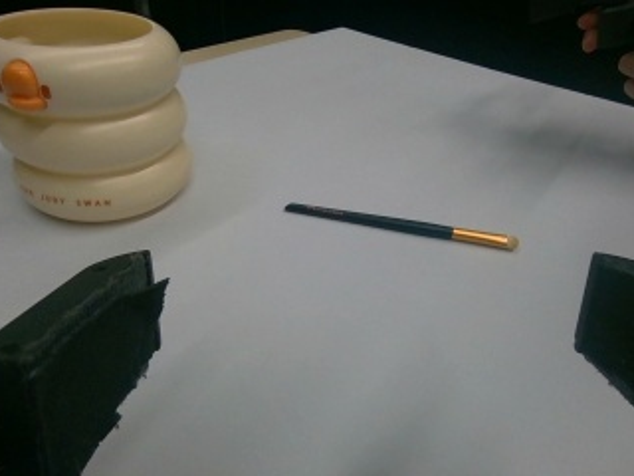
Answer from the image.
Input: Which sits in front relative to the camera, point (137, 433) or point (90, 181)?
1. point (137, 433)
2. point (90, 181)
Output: 1
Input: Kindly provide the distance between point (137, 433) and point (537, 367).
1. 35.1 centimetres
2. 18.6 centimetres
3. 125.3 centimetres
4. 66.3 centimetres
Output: 2
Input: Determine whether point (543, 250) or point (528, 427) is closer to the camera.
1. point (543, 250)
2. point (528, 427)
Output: 2
